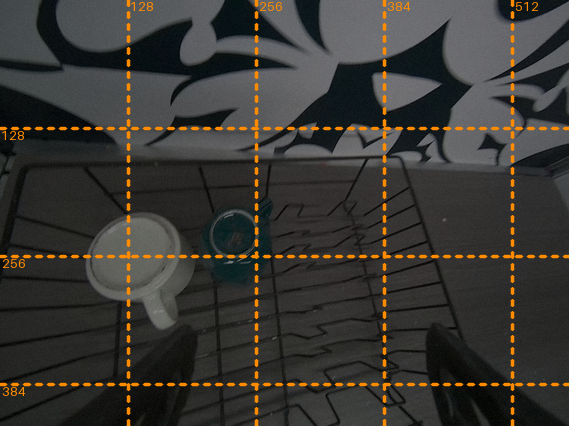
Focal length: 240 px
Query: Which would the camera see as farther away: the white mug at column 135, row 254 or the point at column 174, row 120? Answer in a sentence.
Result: The point at column 174, row 120 sits farther back.
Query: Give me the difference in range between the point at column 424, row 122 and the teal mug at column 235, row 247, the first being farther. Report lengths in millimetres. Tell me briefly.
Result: Approximately 189 millimetres.
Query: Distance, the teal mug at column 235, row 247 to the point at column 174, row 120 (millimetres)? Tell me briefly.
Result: ~257 millimetres
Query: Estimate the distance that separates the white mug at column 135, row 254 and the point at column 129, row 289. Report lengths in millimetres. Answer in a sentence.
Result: I get 30 millimetres.
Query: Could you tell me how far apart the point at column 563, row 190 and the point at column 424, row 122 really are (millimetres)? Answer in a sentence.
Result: It's about 561 millimetres.
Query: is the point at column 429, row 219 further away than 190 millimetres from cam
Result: Yes.
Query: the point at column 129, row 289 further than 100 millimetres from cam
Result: Yes.
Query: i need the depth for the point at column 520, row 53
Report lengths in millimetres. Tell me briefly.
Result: 303 millimetres, roughly.
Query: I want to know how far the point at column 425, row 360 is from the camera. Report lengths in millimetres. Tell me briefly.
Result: 365 millimetres.
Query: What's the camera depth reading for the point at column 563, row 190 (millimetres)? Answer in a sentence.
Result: It's about 597 millimetres away.
